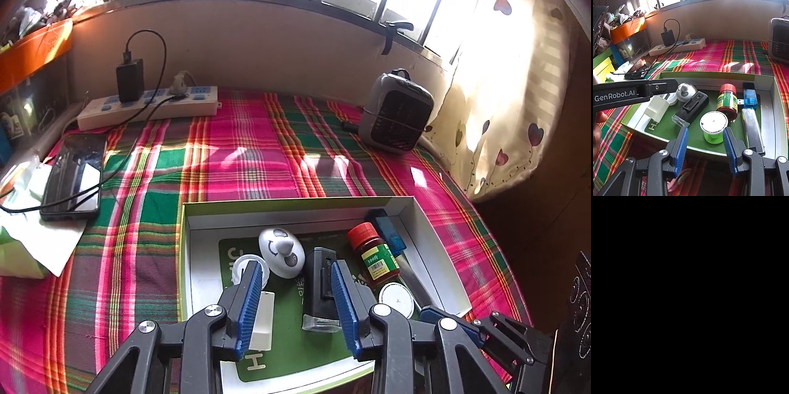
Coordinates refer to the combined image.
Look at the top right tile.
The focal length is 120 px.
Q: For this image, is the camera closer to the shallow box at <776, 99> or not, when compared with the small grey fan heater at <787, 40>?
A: yes
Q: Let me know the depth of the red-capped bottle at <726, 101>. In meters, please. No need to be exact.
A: Maybe 0.16m.
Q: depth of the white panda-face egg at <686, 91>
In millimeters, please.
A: Its depth is about 212mm.
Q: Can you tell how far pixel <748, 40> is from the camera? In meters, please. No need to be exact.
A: Looks like 0.41m.
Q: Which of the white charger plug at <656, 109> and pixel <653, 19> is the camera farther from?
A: Pixel <653, 19> is more distant.
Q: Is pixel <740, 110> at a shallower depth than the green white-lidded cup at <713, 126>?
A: no
